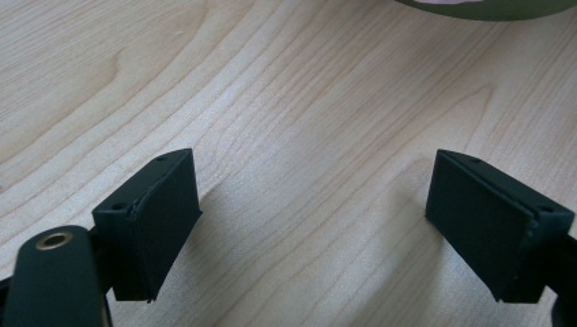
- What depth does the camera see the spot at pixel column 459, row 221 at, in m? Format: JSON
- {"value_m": 0.08}
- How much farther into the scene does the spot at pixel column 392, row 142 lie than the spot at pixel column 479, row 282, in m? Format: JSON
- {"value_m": 0.02}
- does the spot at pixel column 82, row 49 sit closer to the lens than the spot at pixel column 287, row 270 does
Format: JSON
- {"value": false}
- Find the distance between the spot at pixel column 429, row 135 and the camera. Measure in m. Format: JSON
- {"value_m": 0.12}
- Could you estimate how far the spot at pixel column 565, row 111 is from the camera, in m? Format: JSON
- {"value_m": 0.12}
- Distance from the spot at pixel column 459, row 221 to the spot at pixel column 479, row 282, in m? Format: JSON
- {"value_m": 0.03}
